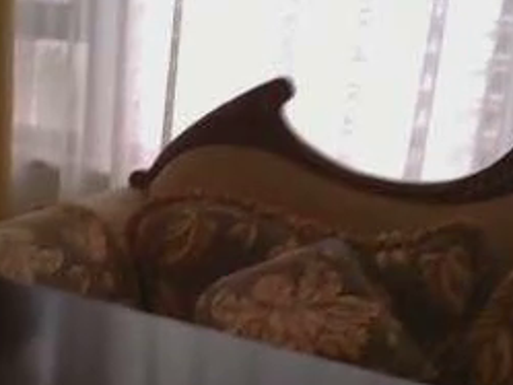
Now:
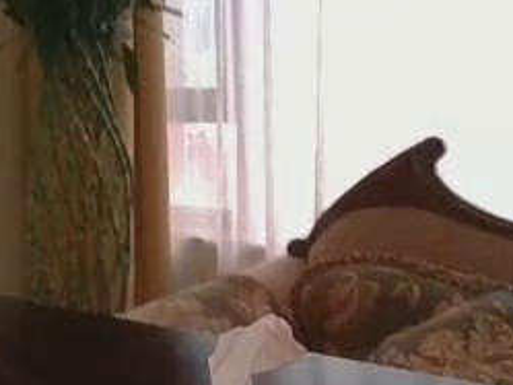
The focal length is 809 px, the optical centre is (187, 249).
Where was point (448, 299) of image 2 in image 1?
[282, 243]
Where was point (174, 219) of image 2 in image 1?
[16, 139]
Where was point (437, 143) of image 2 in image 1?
[285, 84]
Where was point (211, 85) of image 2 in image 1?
[63, 0]
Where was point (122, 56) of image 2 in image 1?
out of view
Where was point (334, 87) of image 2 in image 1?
[190, 16]
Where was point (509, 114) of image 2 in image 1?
[358, 62]
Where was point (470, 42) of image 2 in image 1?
out of view
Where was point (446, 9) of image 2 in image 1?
out of view
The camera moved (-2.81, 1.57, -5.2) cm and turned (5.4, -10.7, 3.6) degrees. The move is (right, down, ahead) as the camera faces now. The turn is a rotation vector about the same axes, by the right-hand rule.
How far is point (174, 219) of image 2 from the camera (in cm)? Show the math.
Match in image 1: (16, 139)
Lens distortion: small
Corrected for the turn = (16, 139) rotated by (-5.4, 10.7, -3.6) degrees = (166, 224)
Parallax in x = 166 - 174 = -8 px, too small to triangulate
Depth ~ 296.8 cm
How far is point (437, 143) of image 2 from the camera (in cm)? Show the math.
Match in image 1: (285, 84)
Lens distortion: small
Corrected for the turn = (285, 84) rotated by (-5.4, 10.7, -3.6) degrees = (432, 147)
Parallax in x = 432 - 437 = -5 px, too small to triangulate
Depth ~ 180.3 cm
